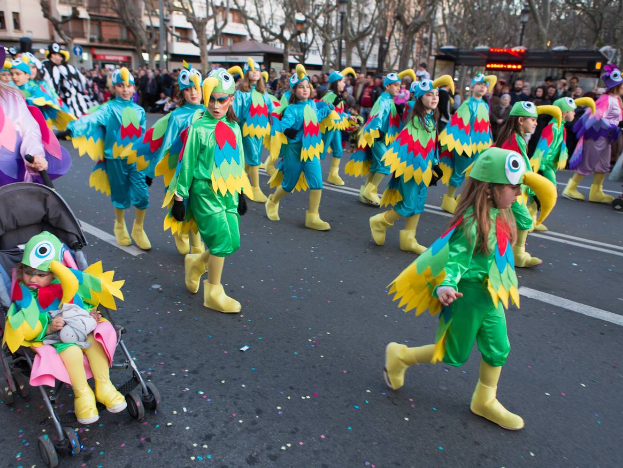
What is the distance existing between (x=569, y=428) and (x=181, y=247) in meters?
4.08

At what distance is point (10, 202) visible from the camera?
3.06 m

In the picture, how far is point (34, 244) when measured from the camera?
2.77 m

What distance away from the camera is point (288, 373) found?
11.7 feet

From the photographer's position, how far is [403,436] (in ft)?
9.97

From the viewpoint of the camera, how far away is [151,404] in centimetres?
297

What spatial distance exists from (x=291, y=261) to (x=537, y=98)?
33.3 ft

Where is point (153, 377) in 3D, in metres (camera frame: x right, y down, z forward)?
(-1.07, 0.97, 3.44)

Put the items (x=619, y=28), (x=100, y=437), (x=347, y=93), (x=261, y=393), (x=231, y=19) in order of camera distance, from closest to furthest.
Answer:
(x=100, y=437) < (x=261, y=393) < (x=347, y=93) < (x=619, y=28) < (x=231, y=19)

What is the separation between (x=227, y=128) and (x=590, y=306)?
3806 mm

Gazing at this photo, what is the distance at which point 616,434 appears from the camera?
10.4 feet

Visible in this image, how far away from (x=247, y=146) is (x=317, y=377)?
16.6ft

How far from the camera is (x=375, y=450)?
290cm

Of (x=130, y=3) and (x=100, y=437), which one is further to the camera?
(x=130, y=3)

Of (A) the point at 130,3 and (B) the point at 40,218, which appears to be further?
(A) the point at 130,3

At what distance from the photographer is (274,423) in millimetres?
3065

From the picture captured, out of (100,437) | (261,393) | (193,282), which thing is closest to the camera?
(100,437)

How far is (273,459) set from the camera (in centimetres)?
277

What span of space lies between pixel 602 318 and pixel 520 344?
1.15 meters

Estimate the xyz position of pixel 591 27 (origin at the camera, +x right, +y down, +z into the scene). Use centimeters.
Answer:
(1436, -1060, 2666)

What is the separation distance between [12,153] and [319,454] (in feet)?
8.90

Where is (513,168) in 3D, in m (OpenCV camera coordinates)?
(1.08, -0.35, 2.76)

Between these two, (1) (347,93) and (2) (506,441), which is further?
(1) (347,93)
